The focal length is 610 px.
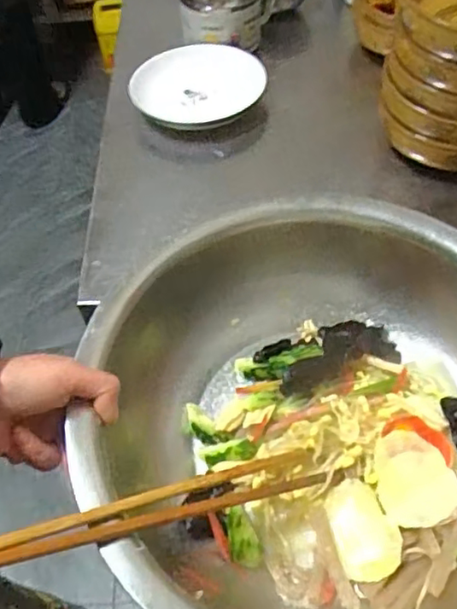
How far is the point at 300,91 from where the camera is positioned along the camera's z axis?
36.12 inches

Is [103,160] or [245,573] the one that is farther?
[103,160]

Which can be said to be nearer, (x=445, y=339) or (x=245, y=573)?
(x=245, y=573)

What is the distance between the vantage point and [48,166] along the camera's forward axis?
2.019 m

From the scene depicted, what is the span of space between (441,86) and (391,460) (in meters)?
0.461

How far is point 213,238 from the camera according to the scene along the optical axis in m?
0.499

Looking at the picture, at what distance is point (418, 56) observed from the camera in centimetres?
67.8

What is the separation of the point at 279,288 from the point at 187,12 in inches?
23.14

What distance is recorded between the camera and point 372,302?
0.540 metres

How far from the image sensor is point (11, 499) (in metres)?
1.313

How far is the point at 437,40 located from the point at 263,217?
1.056ft

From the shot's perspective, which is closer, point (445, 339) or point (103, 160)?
point (445, 339)

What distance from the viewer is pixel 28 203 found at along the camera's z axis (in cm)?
199.2

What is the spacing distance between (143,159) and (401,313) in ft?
1.532

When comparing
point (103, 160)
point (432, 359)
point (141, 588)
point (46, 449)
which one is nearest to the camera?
point (141, 588)

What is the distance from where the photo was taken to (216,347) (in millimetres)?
552

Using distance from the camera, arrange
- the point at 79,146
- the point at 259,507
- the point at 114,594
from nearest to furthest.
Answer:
the point at 259,507
the point at 114,594
the point at 79,146

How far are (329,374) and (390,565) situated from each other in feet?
0.485

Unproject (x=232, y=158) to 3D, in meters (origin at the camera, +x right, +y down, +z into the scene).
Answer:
(0.006, -0.212, 0.865)

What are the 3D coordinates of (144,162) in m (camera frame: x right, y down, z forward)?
(-0.118, -0.201, 0.844)

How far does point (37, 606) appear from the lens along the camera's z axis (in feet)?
2.113

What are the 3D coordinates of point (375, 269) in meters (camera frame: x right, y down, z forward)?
(0.128, -0.031, 0.529)

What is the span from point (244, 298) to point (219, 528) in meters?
0.192
